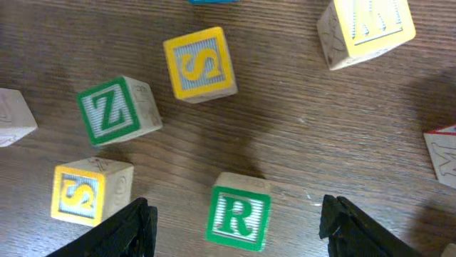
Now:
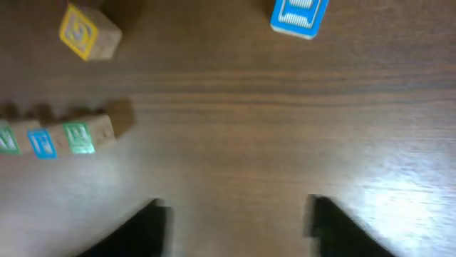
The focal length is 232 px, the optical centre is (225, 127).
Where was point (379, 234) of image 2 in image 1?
out of view
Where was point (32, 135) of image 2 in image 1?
out of view
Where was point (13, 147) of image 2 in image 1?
out of view
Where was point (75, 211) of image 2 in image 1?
out of view
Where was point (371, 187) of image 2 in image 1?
out of view
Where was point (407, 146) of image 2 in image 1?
out of view
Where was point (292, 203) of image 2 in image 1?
out of view
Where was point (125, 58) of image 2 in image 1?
out of view
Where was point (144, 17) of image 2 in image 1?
out of view
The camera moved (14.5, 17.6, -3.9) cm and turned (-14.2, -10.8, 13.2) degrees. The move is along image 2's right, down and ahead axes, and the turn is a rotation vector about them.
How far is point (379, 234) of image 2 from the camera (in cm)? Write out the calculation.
Match in image 1: out of view, so can't triangulate
Depth by eye: about 20.9 cm
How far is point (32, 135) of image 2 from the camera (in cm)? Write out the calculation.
Match in image 1: out of view, so can't triangulate
Depth by eye: about 23.8 cm
